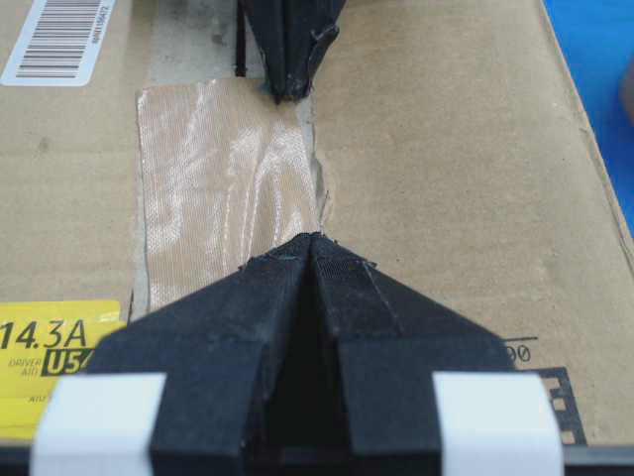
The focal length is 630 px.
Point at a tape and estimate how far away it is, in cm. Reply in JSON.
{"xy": [224, 182], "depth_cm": 15.3}
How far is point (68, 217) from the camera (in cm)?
15.2
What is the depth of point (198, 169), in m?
0.15
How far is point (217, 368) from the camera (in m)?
0.07
